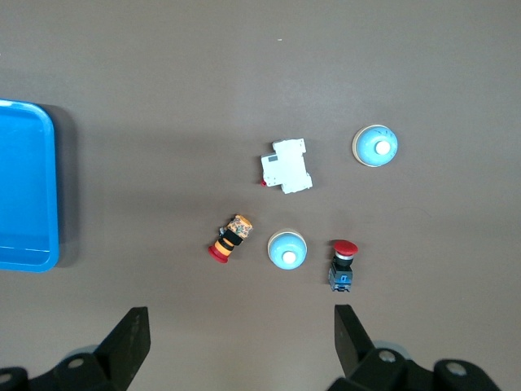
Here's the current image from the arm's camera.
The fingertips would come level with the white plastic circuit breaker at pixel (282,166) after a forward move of 31 cm.
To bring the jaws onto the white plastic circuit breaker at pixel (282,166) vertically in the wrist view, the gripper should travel 7 cm up.
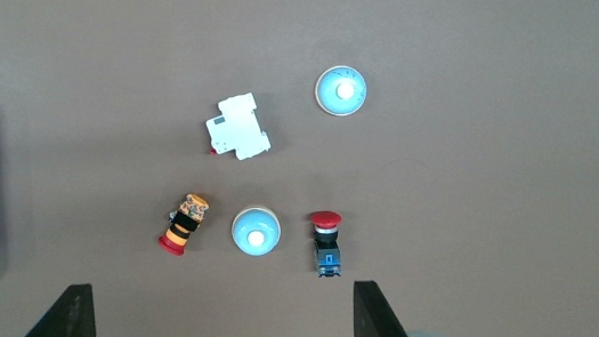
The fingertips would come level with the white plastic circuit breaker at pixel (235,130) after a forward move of 39 cm.
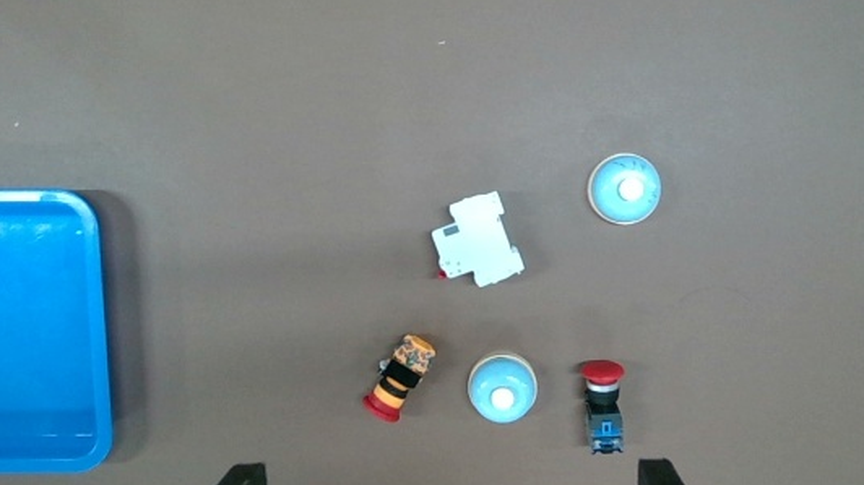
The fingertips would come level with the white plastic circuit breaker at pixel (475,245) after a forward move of 39 cm.
